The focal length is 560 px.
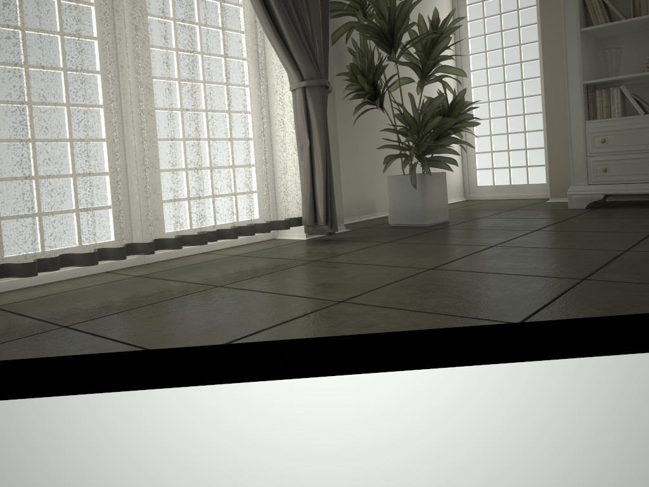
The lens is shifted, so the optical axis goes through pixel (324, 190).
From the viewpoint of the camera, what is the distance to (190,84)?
279cm

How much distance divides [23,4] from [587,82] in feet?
12.1

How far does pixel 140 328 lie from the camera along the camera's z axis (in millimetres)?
1659

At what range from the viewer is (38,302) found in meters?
2.16

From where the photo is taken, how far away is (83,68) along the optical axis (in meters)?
2.36

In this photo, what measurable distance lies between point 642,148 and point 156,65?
3304 millimetres

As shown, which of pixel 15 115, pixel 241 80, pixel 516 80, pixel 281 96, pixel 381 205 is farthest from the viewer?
pixel 516 80

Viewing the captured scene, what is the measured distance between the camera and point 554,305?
159 centimetres

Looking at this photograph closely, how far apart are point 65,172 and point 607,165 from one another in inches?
142

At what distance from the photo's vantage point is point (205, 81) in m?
2.89

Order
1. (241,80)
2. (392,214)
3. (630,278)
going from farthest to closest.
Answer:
1. (392,214)
2. (241,80)
3. (630,278)

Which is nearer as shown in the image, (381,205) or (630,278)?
(630,278)

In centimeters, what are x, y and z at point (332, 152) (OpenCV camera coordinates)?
(5, -26, 378)

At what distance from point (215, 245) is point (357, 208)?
1.49 metres

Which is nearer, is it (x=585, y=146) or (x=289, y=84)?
(x=289, y=84)

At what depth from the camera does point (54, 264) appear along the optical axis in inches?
89.9

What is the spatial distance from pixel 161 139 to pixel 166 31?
52 cm

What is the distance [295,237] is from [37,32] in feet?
6.25

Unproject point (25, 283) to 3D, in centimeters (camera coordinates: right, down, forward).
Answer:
(-133, 41, 249)

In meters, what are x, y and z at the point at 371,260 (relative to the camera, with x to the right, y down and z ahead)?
(0.22, 0.32, 2.56)

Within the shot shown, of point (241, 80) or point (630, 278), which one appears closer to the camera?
point (630, 278)

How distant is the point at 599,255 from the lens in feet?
7.51

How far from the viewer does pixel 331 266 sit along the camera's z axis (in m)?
2.48
